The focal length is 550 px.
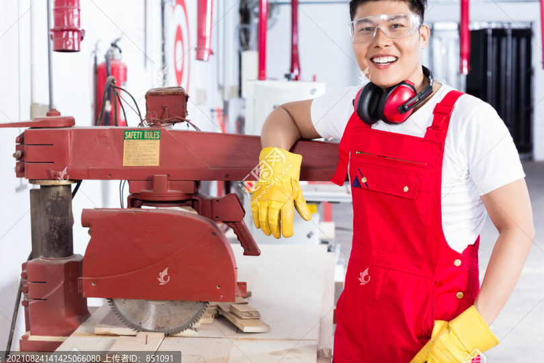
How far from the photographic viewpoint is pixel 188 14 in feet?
17.4

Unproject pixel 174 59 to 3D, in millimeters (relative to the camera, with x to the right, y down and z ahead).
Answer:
(-819, -1024, 4595)

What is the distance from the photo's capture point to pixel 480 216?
1396 millimetres

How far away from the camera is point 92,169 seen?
1.52 metres

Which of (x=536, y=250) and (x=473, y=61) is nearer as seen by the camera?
(x=536, y=250)

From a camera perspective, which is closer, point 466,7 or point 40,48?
point 40,48

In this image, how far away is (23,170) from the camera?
154cm

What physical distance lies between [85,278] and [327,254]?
1103 mm

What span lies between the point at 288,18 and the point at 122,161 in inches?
329

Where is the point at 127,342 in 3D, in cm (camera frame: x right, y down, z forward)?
(-38, 43, 146)

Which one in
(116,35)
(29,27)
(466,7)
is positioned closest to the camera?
(29,27)

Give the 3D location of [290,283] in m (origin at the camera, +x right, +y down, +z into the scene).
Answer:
(0.06, 0.36, 1.94)

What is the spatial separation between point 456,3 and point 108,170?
908cm

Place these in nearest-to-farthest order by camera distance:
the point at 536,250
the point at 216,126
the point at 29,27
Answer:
the point at 29,27
the point at 536,250
the point at 216,126

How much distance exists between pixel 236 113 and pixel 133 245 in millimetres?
6831

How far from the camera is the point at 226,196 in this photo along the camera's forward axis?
59.4 inches

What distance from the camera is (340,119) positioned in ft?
5.12

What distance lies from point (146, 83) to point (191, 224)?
270 centimetres

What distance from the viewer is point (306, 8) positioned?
9426 millimetres

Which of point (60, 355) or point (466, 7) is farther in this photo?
point (466, 7)

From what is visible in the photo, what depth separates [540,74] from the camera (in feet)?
33.1

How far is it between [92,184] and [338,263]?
1898mm

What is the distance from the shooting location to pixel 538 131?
405 inches
